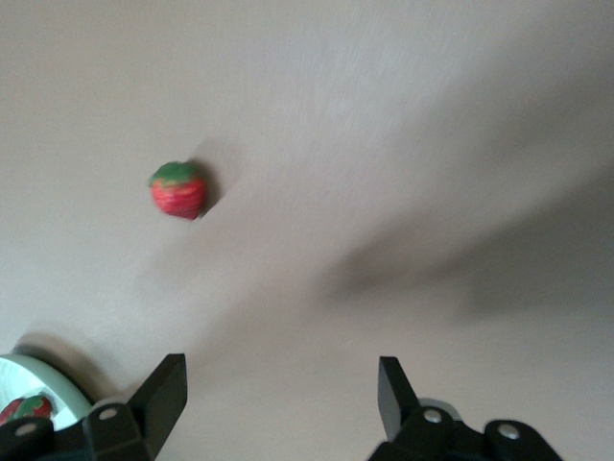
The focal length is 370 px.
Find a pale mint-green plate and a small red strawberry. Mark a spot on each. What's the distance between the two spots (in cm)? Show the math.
Pale mint-green plate: at (26, 376), depth ≈ 41.6 cm
Small red strawberry: at (177, 186), depth ≈ 22.8 cm
Gap in the image plane ≈ 30.6 cm
Depth gap = 41.6 − 22.8 = 18.8 cm
Total distance = √(gap in the image plane² + depth gap²) = √(30.6² + 18.8²) = 35.9 cm
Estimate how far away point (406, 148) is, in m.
0.185
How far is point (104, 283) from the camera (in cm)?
31.9
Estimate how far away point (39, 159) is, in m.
0.295
